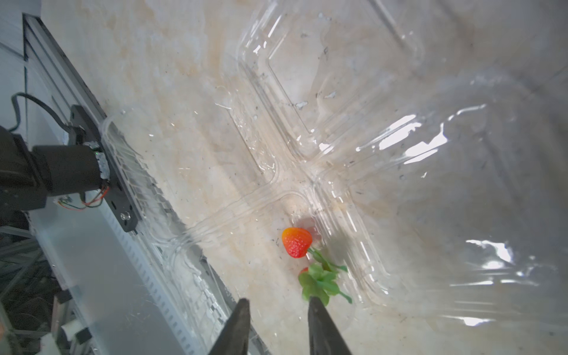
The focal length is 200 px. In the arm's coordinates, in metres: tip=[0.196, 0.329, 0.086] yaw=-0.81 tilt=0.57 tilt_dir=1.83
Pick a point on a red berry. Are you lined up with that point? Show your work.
Red berry: pixel (296, 242)
Going straight down, the gripper lands at: (326, 237)
Error right in the image ~ -0.018 m
Error up in the image ~ 0.000 m
Image right, in the arm's axes = (cos(yaw), sin(yaw)) = (cos(-0.81), sin(-0.81)) = (0.689, -0.724)
Image up, in the arm's axes = (-sin(yaw), cos(yaw)) = (0.724, 0.689)
Move = error right * image right + error up * image up = -0.018 * (0.689, -0.724) + 0.000 * (0.724, 0.689) = (-0.012, 0.013) m
Target = tip + move = (0.196, 0.329) + (-0.012, 0.013) = (0.184, 0.342) m
Distance to move = sqrt((-0.012)**2 + 0.013**2) = 0.018 m
Lined up (within 0.02 m)? 0.018 < 0.02, so yes
